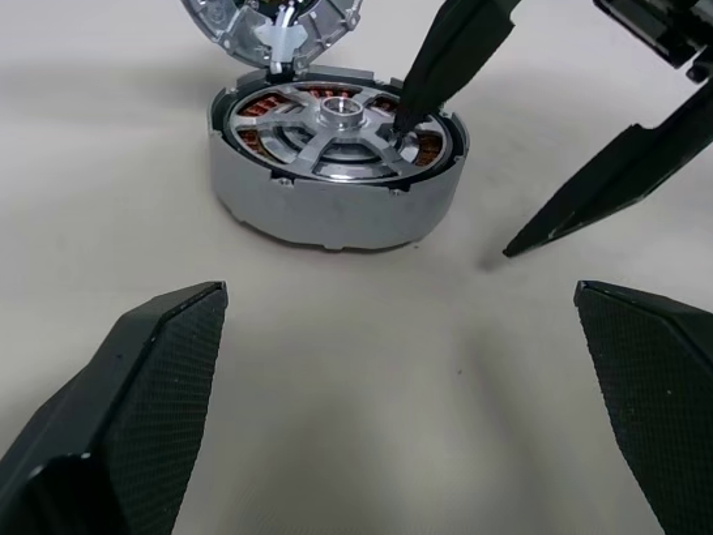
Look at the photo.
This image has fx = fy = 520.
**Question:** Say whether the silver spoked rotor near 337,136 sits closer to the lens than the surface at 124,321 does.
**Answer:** No.

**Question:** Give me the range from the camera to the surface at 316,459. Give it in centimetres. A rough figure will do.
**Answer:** 12 cm.

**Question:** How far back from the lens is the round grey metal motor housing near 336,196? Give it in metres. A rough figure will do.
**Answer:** 0.16 m.

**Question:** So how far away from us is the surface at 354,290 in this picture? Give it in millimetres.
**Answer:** 163 mm.

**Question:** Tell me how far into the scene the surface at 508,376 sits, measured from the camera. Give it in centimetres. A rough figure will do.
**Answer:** 14 cm.

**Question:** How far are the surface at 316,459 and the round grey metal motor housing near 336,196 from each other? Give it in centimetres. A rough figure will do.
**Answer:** 8 cm.

